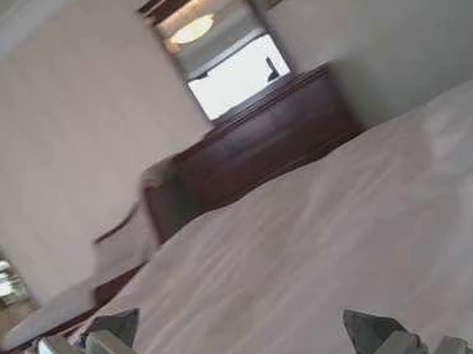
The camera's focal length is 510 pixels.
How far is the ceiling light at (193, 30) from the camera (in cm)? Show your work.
True size ≈ 31.9 cm
Opposite edges: (174, 43), (213, 18)
Size in the image = √((213 - 174)² + (43 - 18)²) = 46 px
Depth = focal length · true size / size in the image = 510 · 31.9 / 46 = 353.7 cm
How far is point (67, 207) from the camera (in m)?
4.135
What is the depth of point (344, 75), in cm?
330.1
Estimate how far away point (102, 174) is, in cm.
396.3
